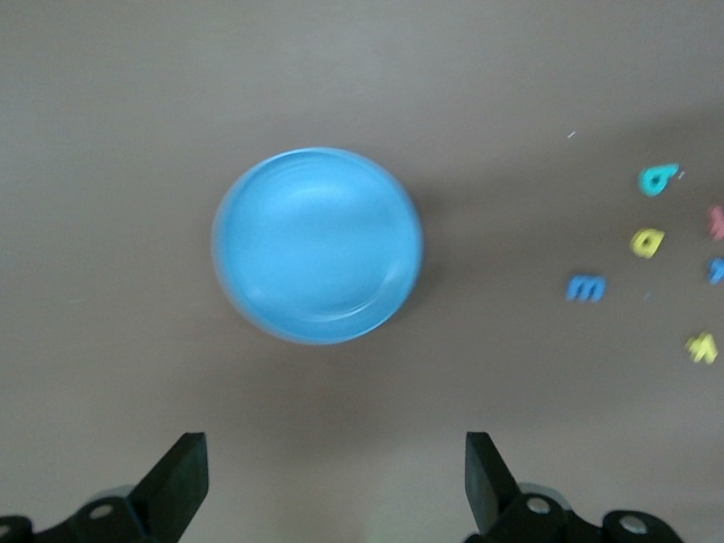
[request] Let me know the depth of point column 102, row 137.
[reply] Along the camera's viewing axis, point column 102, row 137 is 42.0 centimetres out.
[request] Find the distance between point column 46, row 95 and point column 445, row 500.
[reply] The segment joining point column 46, row 95 and point column 445, row 500 has a length of 63.1 centimetres.
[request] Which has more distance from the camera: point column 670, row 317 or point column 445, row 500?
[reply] Measured from the camera, the farther of point column 445, row 500 and point column 670, row 317 is point column 445, row 500.
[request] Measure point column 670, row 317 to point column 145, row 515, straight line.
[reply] Between point column 670, row 317 and point column 145, row 515, the distance is 53.9 centimetres.
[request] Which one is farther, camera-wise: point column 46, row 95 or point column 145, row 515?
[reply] Looking at point column 46, row 95 and point column 145, row 515, the one further back is point column 46, row 95.
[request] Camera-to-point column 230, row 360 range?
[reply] The camera is separated from point column 230, row 360 by 49.8 centimetres.
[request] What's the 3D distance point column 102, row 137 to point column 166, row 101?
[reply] Straight-line distance, point column 102, row 137 to point column 166, row 101: 7.5 centimetres.
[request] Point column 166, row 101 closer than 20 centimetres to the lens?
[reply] no
